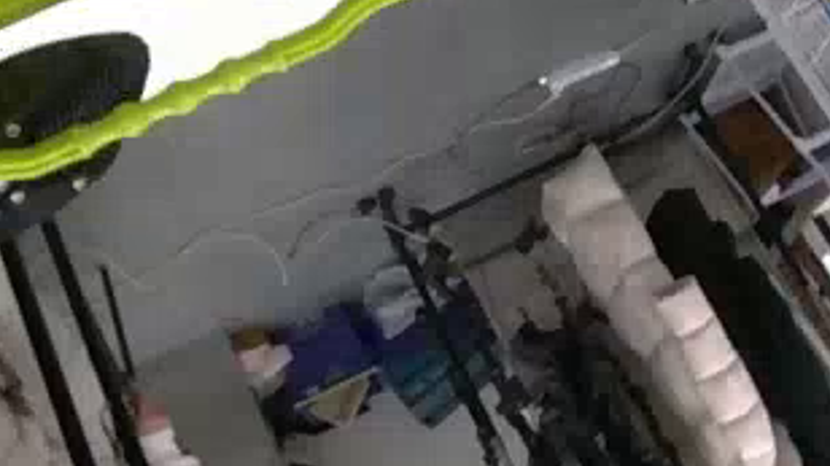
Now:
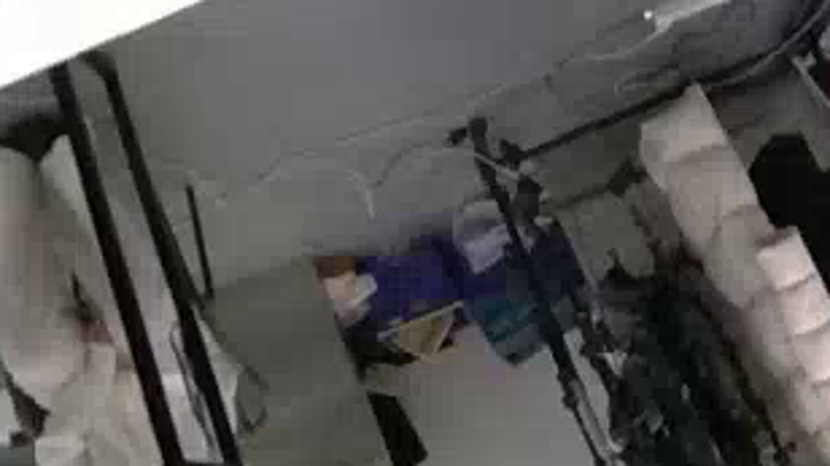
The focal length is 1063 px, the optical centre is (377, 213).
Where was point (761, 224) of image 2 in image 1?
[660, 275]
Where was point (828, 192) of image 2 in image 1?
[721, 241]
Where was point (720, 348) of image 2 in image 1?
[630, 397]
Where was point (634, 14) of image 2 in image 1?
[530, 82]
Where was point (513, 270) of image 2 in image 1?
[426, 332]
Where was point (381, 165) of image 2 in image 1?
[293, 237]
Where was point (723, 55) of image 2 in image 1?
[614, 115]
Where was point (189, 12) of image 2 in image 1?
hidden
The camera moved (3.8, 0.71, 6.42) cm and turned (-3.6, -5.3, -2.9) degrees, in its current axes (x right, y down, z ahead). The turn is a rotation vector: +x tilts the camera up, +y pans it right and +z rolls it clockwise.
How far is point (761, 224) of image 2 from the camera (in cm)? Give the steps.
Same point in image 1: (660, 275)
Lens distortion: small
Corrected for the turn = (660, 275) rotated by (3.6, 5.3, 2.9) degrees = (766, 226)
Disparity in x = 766 - 761 = 5 px, too small to triangulate
Estimated depth ≈ 302.9 cm
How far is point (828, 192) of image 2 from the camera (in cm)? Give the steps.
Same point in image 1: (721, 241)
Lens distortion: small
Corrected for the turn = (721, 241) rotated by (3.6, 5.3, 2.9) degrees = (833, 195)
Disparity in x = 833 - 828 = 5 px, too small to triangulate
Estimated depth ≈ 316.0 cm
